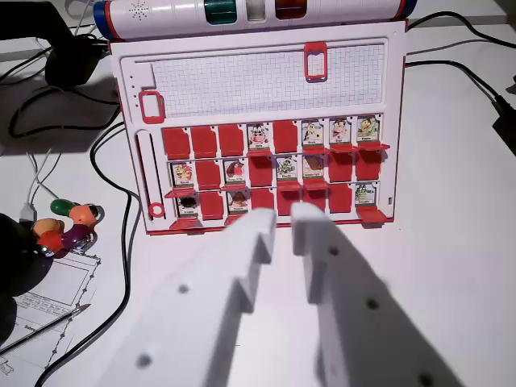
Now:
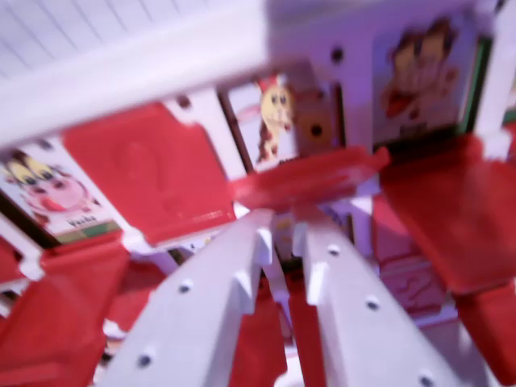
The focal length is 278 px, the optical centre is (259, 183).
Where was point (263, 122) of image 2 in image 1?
[307, 130]
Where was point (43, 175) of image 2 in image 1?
[259, 131]
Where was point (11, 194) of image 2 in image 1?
[249, 134]
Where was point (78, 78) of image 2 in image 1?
[280, 113]
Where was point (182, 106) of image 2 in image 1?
[294, 122]
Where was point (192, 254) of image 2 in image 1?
[278, 165]
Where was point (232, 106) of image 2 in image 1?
[302, 125]
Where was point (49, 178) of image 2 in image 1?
[259, 132]
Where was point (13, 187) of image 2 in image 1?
[251, 132]
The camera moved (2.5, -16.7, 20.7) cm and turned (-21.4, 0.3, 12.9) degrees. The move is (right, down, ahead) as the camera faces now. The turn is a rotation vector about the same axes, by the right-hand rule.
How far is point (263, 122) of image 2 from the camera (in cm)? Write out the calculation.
Same point in image 1: (307, 130)
Lens distortion: small
Corrected for the turn = (307, 130) rotated by (21.4, -0.3, -12.9) degrees = (285, -3)
Shift in y = -3 - 122 = -125 px
Pixels from centre = -3 - 183 = -186 px
Depth = (focal length × move down - pixels from centre × move ahead) / shift = (278 × (-16.7) - (-186) × 20.7) / (-125) = (-4642.6 - (-3850.2)) / (-125) = -792.4 / (-125) = 6.3 cm
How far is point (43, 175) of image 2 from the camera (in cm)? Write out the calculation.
Same point in image 1: (259, 131)
Lens distortion: small
Corrected for the turn = (259, 131) rotated by (21.4, -0.3, -12.9) degrees = (231, 12)
Shift in x = 231 - 43 = 188 px
Pixels from centre = 231 - 259 = -28 px
Depth = (focal length × move right - pixels from centre × move ahead) / shift = (278 × 2.5 - (-28) × 20.7) / 188 = (695 - (-579.6)) / 188 = 1274.6 / 188 = 6.8 cm
